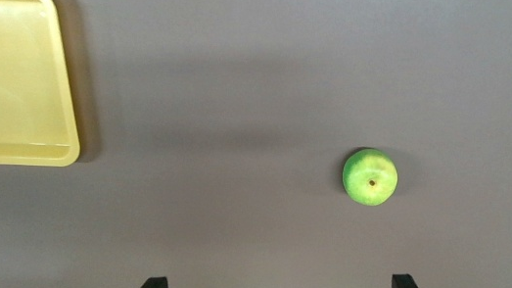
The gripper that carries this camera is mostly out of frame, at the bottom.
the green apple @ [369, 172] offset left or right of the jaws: right 104 millimetres
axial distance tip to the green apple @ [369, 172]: 370 millimetres
